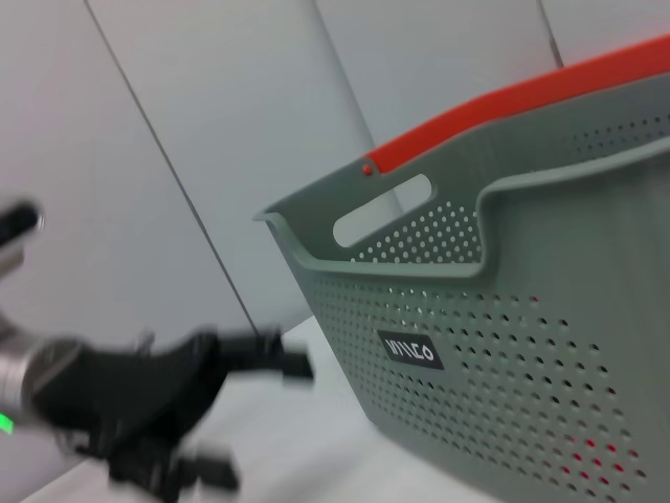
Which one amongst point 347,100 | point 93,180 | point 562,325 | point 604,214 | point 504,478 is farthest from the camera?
point 347,100

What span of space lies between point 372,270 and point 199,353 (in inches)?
4.73

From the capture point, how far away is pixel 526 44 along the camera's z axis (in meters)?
0.558

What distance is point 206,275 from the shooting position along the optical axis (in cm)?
83.6

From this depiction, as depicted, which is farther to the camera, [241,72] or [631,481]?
[241,72]

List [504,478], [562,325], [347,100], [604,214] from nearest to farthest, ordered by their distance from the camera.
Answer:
1. [604,214]
2. [562,325]
3. [504,478]
4. [347,100]

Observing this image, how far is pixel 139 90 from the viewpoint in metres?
0.784

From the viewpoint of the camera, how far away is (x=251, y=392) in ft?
2.317

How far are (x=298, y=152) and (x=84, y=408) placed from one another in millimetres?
571

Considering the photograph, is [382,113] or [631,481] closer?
[631,481]

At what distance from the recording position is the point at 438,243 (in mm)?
586

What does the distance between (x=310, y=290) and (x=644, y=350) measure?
264 millimetres

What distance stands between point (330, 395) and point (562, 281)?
400 mm

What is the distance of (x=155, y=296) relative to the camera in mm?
807

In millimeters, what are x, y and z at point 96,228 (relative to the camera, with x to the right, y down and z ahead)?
(-295, -29, 770)

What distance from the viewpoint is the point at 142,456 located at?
1.147 ft

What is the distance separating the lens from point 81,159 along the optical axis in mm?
759

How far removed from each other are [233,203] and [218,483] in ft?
1.714

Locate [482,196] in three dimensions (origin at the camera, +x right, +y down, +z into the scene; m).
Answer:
(0.054, -0.022, 0.245)

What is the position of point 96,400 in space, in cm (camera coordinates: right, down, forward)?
(-13.9, 8.4, 36.5)

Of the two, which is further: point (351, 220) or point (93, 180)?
point (351, 220)

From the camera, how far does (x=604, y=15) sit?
0.477 metres

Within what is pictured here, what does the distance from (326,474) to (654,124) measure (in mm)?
354
